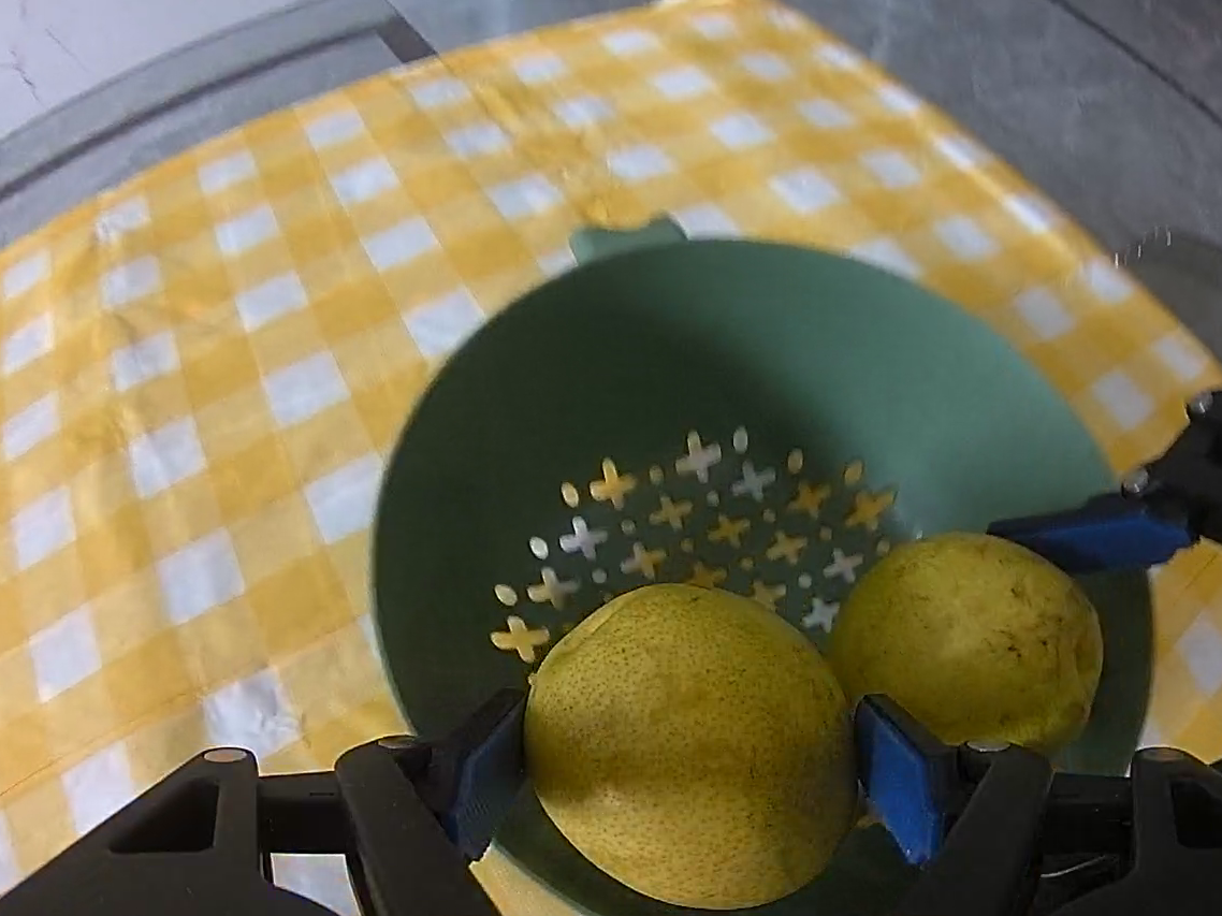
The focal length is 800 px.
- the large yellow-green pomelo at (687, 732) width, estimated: 2.2 inches
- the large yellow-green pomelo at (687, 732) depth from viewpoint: 4.8 inches
